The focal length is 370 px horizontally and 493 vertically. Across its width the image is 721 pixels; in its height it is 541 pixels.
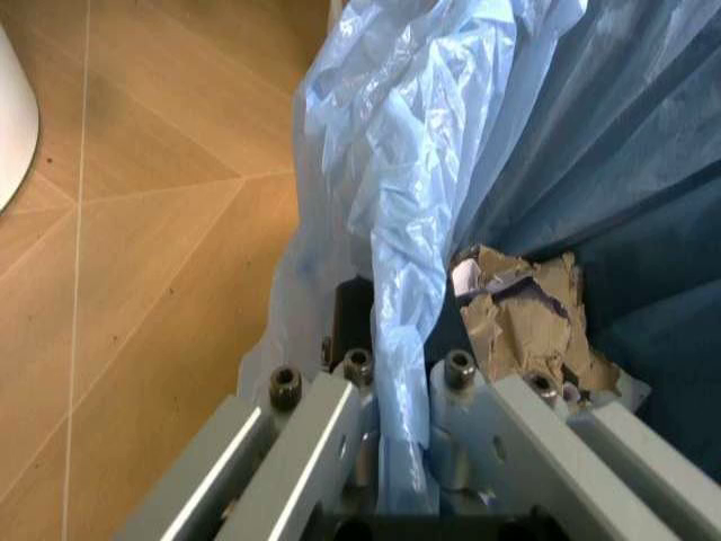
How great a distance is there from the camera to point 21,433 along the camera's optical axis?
336 millimetres

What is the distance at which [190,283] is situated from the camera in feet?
1.389

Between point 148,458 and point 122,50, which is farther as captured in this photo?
point 122,50

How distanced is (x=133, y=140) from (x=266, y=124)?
0.587ft

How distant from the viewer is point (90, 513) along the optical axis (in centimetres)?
32.3

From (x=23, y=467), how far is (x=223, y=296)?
0.685 ft

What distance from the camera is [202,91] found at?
0.543m

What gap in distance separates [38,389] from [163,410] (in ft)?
0.390

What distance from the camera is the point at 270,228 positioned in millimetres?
473

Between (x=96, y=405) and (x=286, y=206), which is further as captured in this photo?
(x=286, y=206)

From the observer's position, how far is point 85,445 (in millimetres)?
341

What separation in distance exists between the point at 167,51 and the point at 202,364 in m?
0.400

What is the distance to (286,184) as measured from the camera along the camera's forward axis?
0.505m

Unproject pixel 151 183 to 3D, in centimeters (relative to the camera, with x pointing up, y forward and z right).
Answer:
(8.8, 46.6, -26.8)

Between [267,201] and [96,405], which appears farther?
[267,201]

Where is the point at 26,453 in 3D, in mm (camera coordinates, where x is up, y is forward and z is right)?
(-124, 330, -306)

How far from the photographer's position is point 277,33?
0.628 metres

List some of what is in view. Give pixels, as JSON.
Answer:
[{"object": "blue bag liner", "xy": [393, 225]}]
